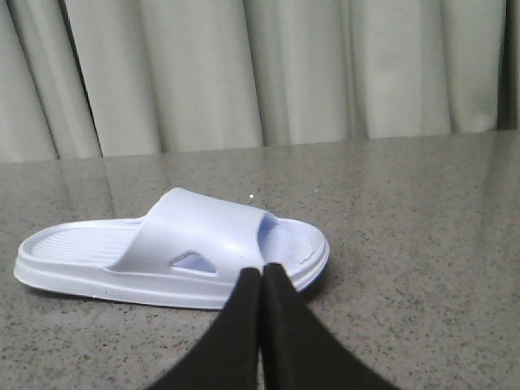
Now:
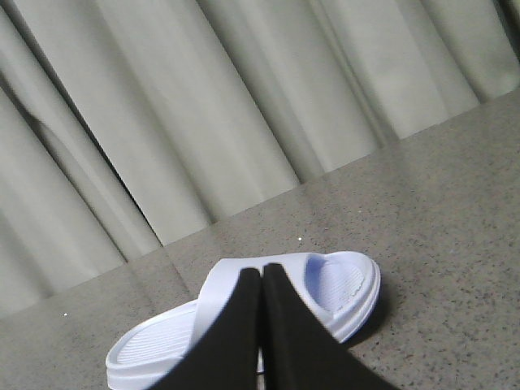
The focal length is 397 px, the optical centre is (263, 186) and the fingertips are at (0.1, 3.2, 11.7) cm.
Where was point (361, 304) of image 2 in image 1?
[305, 273]
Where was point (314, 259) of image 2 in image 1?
[267, 219]
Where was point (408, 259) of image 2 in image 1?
[352, 248]
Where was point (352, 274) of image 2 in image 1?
[300, 244]
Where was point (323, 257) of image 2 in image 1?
[276, 220]
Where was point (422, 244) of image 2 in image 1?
[368, 238]
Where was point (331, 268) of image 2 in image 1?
[281, 232]
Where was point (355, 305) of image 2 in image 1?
[299, 272]
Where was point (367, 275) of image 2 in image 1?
[318, 249]
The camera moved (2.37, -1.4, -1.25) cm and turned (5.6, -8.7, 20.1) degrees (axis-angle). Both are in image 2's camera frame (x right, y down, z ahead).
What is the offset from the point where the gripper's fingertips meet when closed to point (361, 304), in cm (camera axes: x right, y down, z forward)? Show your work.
In image 1: (305, 273)
Lens distortion: small
Without the rotation = (305, 273) rotated by (-5.6, 8.7, -20.1) degrees = (405, 286)
Disparity in x = 405 - 361 = 44 px
Pixels from centre = 405 - 263 = 142 px
Depth = (focal length * move right - pixels from centre * move ahead) / disparity = (397 * 2.37 - 142 * (-1.25)) / 44 = (940.89 - (-177.5)) / 44 = 1118.39 / 44 = 25.4 cm
Right of the camera = (x - centre x) * depth / focal length = (361 - 263) * 25.4 / 397 = 6.3 cm
Down from the camera = (y - centre y) * depth / focal length = (304 - 186) * 25.4 / 397 = 7.5 cm
From the fingertips = (right, down, depth) - fingertips = (6.3, 7.5, 25.4) - (0.1, 3.2, 11.7) = (6.2, 4.3, 13.7) cm
Between the fingers? no
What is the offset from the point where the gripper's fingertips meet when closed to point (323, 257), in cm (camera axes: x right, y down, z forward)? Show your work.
In image 1: (276, 220)
Lens distortion: small
Without the rotation = (276, 220) rotated by (-5.6, 8.7, -20.1) degrees = (355, 242)
Disparity in x = 355 - 323 = 32 px
Pixels from centre = 355 - 263 = 92 px
Depth = (focal length * move right - pixels from centre * move ahead) / disparity = (397 * 2.37 - 92 * (-1.25)) / 32 = (940.89 - (-115)) / 32 = 1055.89 / 32 = 33.0 cm
Right of the camera = (x - centre x) * depth / focal length = (323 - 263) * 33.0 / 397 = 5.0 cm
Down from the camera = (y - centre y) * depth / focal length = (257 - 186) * 33.0 / 397 = 5.9 cm
From the fingertips = (right, down, depth) - fingertips = (5.0, 5.9, 33.0) - (0.1, 3.2, 11.7) = (4.9, 2.7, 21.3) cm
Between the fingers? no
